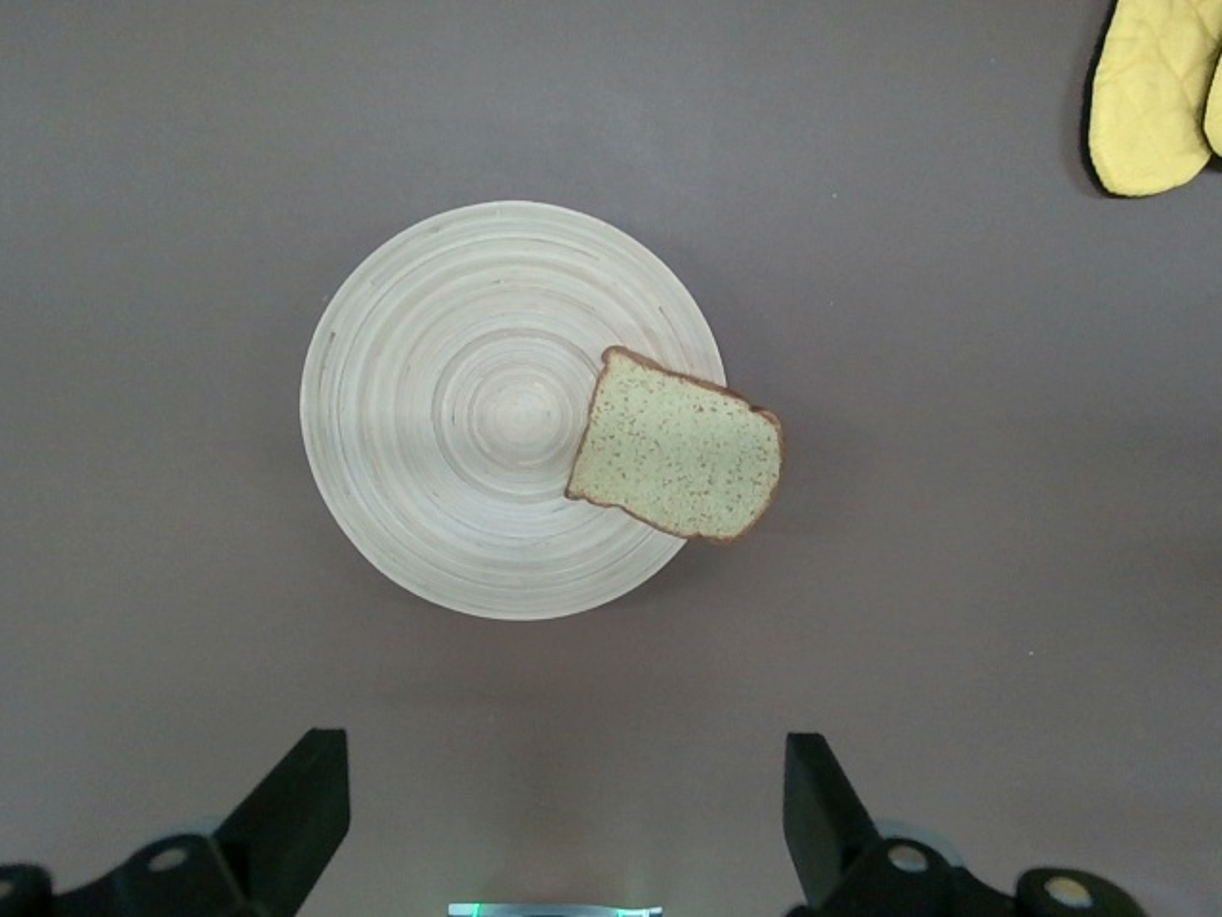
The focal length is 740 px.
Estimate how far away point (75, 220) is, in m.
0.514
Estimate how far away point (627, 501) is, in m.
0.536
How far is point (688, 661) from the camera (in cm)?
61.5
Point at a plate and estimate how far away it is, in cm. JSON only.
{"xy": [455, 352], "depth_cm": 53.6}
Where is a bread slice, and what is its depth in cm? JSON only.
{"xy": [680, 453], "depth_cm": 51.9}
